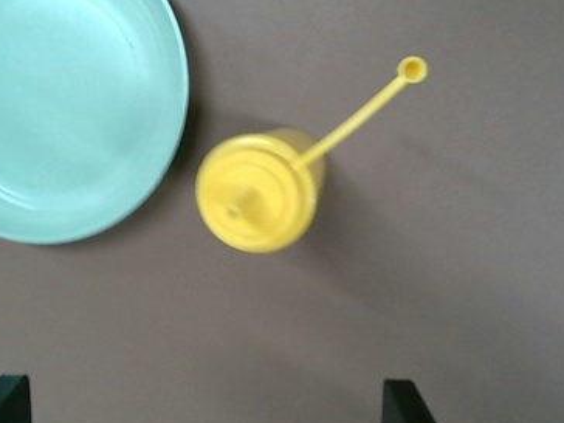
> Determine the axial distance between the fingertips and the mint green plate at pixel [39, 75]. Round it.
Moving straight along its axis, the tool tip reaches the level of the mint green plate at pixel [39, 75] after 24 centimeters.
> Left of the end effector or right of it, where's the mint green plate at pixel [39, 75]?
To reach the mint green plate at pixel [39, 75], the hand has to go left.
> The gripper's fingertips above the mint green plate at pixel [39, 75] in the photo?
No.
